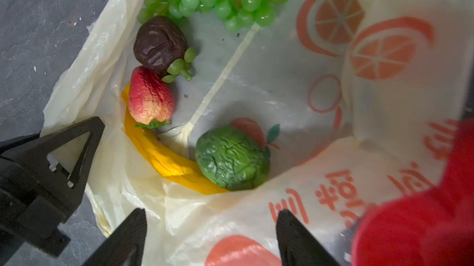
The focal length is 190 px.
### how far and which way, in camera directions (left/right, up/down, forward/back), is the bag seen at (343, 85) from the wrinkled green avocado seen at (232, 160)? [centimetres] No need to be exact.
10 centimeters right, 6 centimeters up and 1 centimeter forward.

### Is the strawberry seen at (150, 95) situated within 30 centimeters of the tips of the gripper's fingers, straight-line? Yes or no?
Yes.

